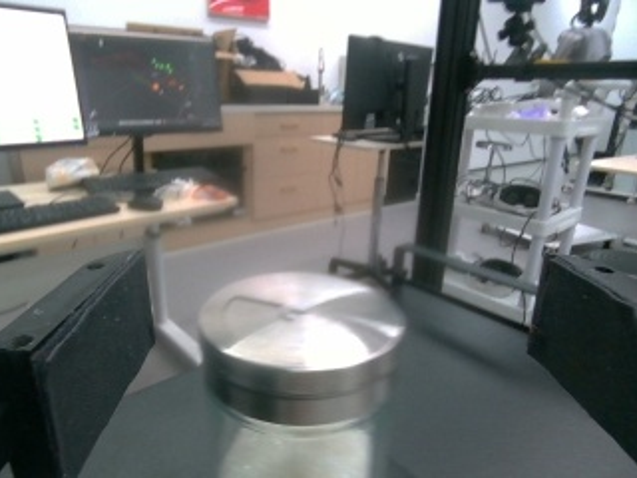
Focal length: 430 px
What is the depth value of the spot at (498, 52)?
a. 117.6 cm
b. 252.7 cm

a. 117.6 cm

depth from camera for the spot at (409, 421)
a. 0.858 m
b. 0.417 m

b. 0.417 m

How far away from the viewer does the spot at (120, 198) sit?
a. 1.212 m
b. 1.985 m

a. 1.212 m

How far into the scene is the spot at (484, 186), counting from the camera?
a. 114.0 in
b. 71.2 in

b. 71.2 in

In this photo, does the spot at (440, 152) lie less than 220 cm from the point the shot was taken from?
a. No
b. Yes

b. Yes

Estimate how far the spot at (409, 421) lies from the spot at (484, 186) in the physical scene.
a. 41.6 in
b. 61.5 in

b. 61.5 in

